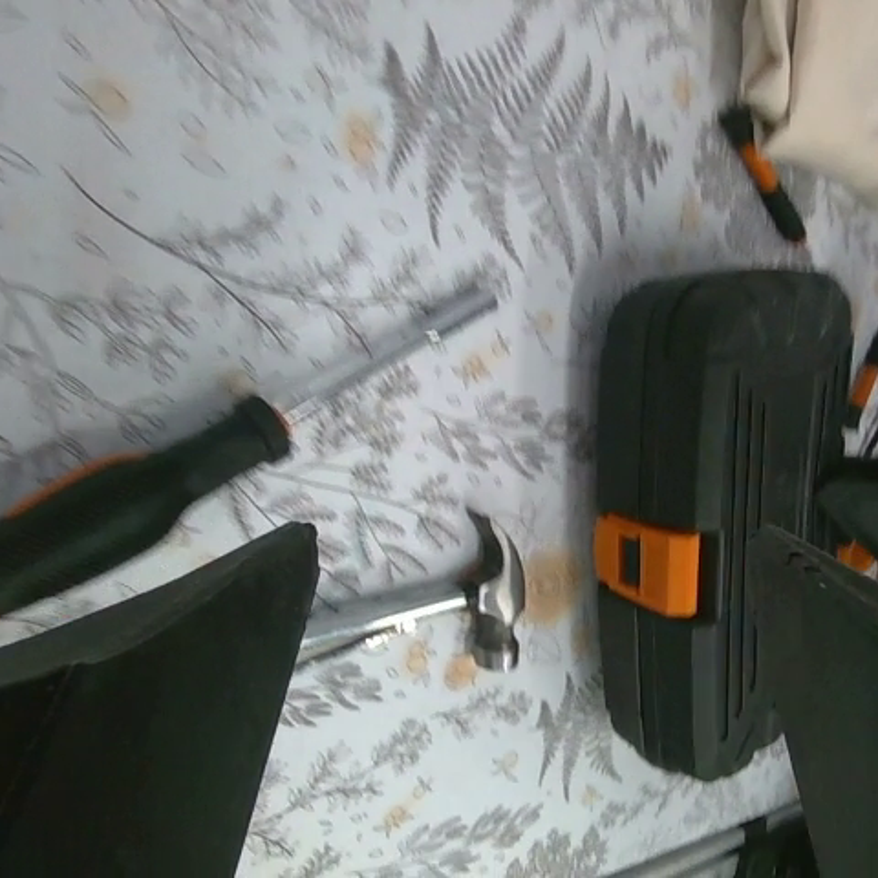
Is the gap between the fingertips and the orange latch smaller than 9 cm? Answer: no
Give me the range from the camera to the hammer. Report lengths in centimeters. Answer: 30.5 cm
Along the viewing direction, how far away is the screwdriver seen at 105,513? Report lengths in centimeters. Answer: 19.5 cm
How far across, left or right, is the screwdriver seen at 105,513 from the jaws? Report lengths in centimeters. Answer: left 11.8 cm
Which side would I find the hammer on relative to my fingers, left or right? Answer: left
